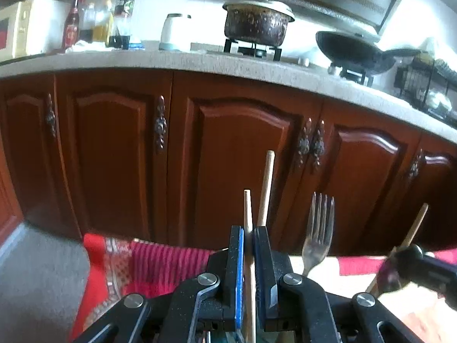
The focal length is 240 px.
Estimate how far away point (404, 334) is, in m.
0.046
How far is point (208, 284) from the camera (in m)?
0.076
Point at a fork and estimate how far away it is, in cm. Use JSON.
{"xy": [321, 218], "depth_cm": 18.3}
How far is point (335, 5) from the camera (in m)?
0.838
